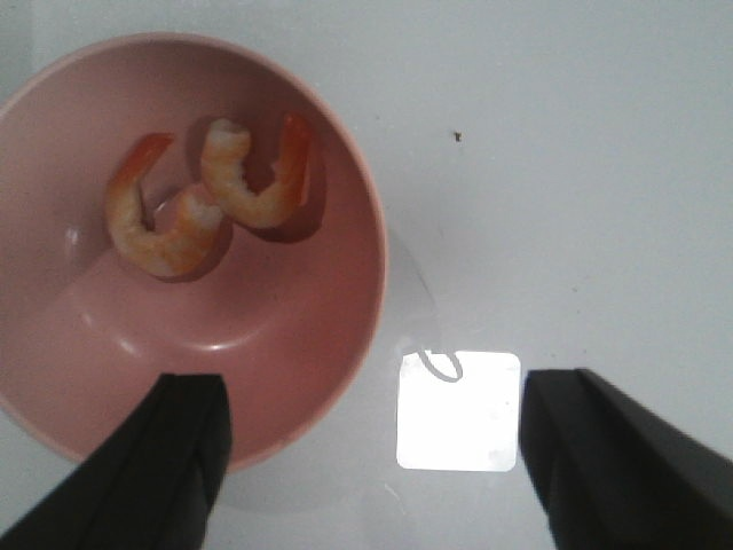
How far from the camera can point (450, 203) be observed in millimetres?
239

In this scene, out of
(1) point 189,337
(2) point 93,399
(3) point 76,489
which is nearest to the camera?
(3) point 76,489

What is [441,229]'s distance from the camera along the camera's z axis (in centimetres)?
23.9

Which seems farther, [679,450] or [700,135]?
[700,135]

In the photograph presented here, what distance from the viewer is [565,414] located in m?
0.10

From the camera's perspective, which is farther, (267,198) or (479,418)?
(479,418)

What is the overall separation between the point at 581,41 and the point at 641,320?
120 mm

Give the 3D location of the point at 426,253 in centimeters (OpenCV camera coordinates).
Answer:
(2.7, -0.3, 23.9)

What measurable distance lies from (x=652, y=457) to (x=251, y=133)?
0.576 feet

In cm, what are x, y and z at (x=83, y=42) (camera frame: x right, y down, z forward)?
(-11.7, -9.1, 23.8)

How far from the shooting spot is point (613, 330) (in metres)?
0.24

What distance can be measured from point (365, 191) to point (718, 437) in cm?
18.6

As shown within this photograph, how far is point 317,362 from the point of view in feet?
0.66

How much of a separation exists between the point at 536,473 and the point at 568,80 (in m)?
0.18

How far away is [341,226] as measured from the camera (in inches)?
8.18

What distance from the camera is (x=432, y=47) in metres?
0.24

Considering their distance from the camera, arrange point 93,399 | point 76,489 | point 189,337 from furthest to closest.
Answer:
point 189,337 > point 93,399 > point 76,489

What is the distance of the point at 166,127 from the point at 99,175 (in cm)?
3.2

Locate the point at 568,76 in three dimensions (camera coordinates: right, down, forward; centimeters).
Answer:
(8.6, -7.8, 23.8)

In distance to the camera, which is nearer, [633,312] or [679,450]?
[679,450]

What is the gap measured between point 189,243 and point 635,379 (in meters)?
0.19

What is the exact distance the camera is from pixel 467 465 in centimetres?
24.1

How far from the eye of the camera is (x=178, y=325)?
23.2cm
